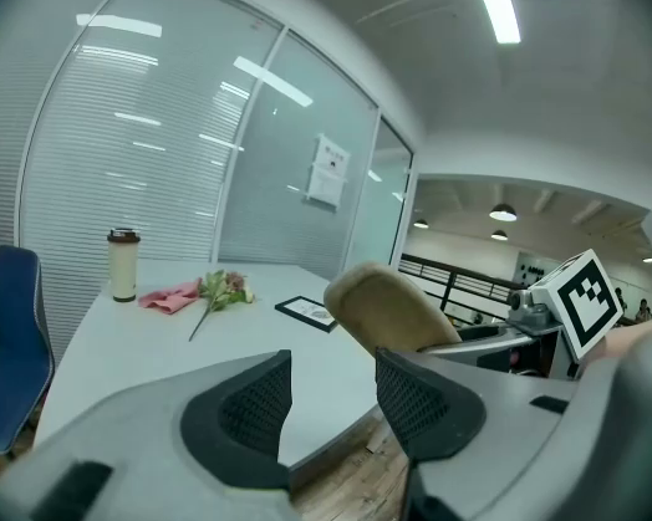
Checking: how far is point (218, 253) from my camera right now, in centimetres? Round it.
96 centimetres

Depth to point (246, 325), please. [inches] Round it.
18 inches

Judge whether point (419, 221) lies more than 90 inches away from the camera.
Yes

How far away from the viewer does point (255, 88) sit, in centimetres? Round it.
82 centimetres

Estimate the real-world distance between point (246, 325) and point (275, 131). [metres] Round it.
1.10 metres

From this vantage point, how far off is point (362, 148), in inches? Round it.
59 inches

